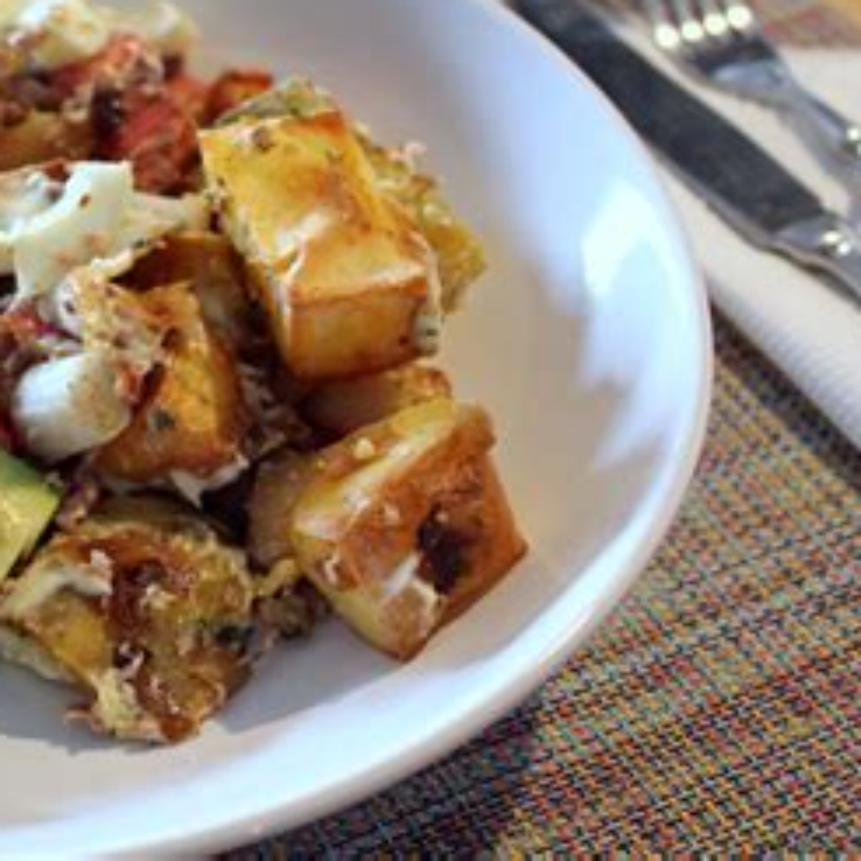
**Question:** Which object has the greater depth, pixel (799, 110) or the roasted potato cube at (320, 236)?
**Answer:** Farther: pixel (799, 110)

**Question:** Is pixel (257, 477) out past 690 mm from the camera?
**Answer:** no

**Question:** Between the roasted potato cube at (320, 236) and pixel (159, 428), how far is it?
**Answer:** 37 mm

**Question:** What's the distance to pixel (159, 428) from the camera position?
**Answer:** Depth: 389 mm.

